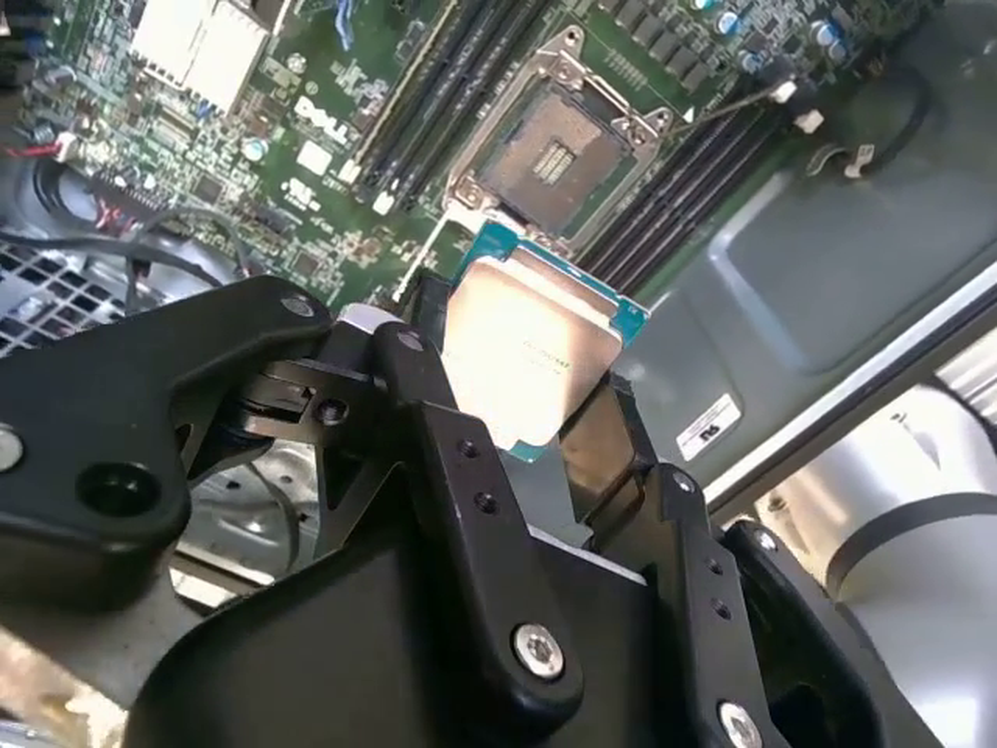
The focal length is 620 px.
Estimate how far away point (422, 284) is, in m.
0.14
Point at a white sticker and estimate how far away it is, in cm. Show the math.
Position in the image: (722, 416)
Opposite edges: (681, 453), (735, 403)
Size in pixels = sqrt((735 - 681)**2 + (453 - 403)**2) = 74 px
Real size ~ 3.0 cm
Depth = focal length * real size / size in pixels = 620 * 3.0 / 74 = 25.1 cm
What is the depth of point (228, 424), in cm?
9.7
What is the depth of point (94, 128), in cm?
29.1
